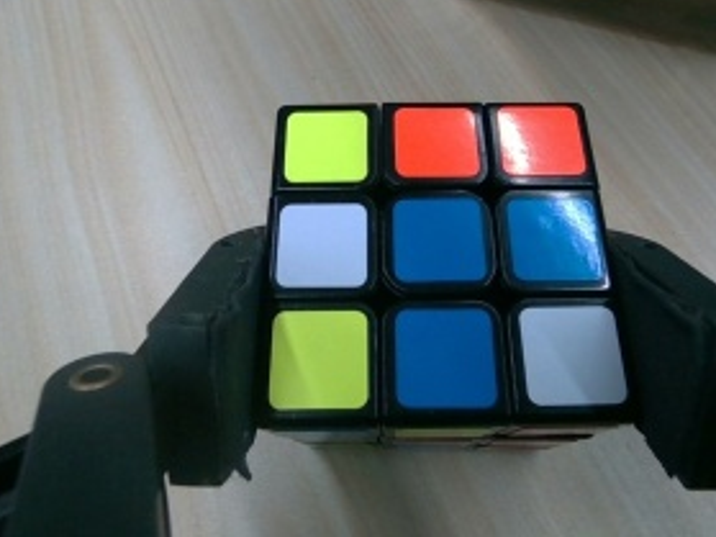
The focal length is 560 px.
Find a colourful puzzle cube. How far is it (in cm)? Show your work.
Position in the image: (440, 343)
Edges: (268, 274), (609, 274)
Span in pixels = 609 - 268 = 341 px
Real span ≈ 4.8 cm
Distance = focal length × real span / span in pixels = 560 × 4.8 / 341 = 7.9 cm
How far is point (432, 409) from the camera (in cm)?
7.0
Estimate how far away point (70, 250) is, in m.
0.15
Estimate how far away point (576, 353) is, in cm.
7.3
